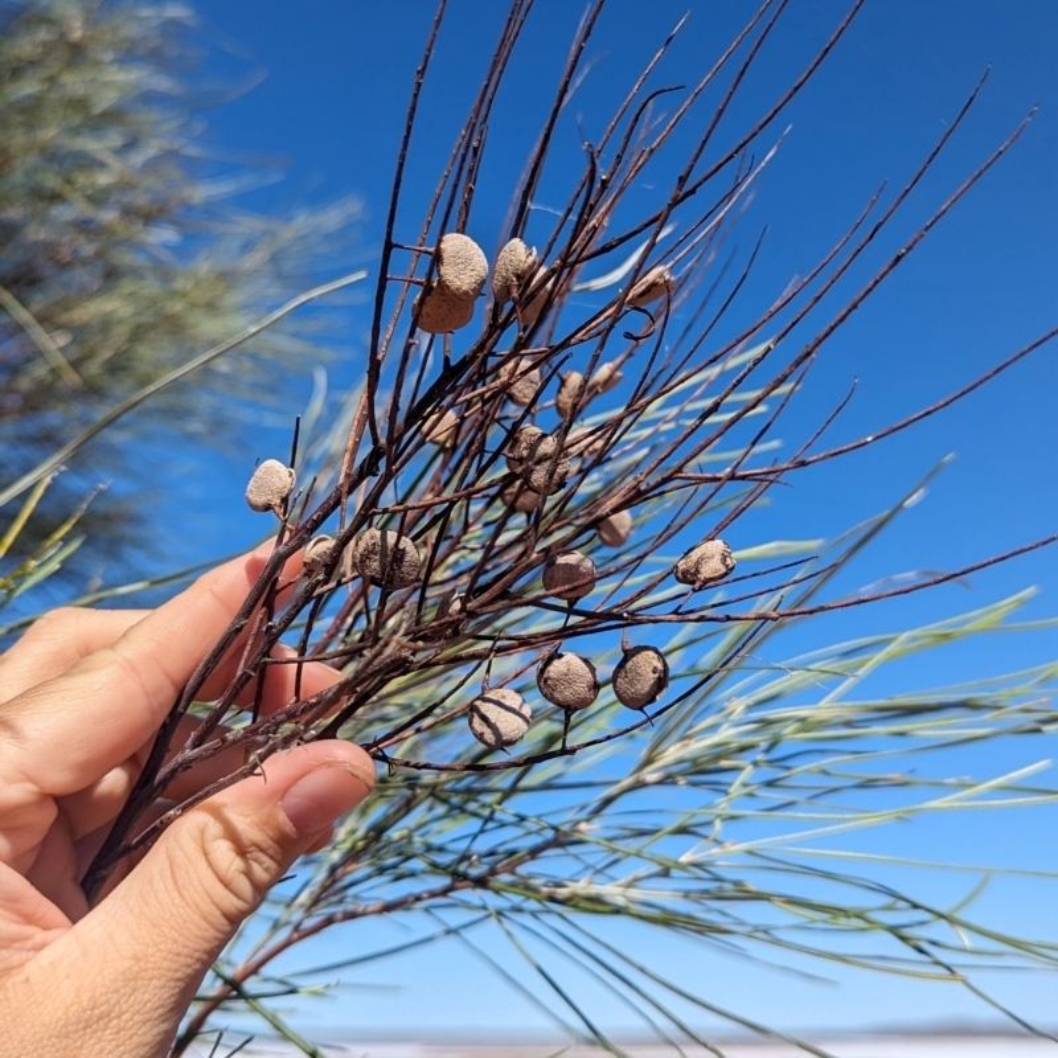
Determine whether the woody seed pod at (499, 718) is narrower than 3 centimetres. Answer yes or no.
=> Yes
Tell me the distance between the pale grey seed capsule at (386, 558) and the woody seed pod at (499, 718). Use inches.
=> 1.5 inches
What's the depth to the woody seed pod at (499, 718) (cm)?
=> 31.3 centimetres
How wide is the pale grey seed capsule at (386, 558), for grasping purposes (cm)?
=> 1.1 centimetres
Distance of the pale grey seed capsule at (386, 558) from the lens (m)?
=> 0.305 metres
